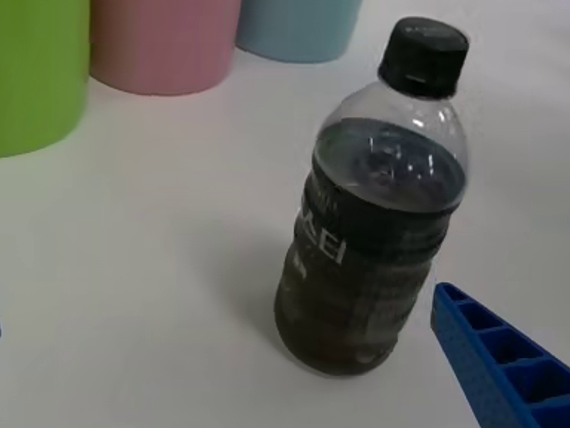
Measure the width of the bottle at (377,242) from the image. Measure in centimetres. ~6.4 cm
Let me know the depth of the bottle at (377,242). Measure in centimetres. ~24.9 cm
